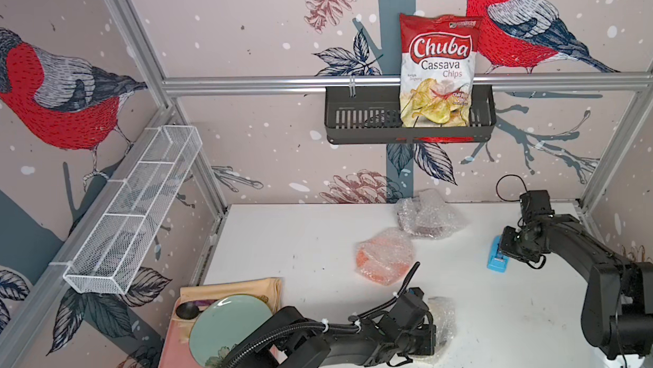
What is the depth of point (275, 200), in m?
1.265
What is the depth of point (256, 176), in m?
1.189
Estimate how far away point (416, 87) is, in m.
0.885
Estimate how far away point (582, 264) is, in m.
0.644
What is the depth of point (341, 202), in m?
1.267
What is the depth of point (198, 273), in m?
1.132
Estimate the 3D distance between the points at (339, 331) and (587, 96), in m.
0.880
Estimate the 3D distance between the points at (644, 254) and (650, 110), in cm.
36.8
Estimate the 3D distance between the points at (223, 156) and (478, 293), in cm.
82.9
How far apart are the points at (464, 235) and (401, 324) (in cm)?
48.5
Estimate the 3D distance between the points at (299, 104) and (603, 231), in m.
0.987
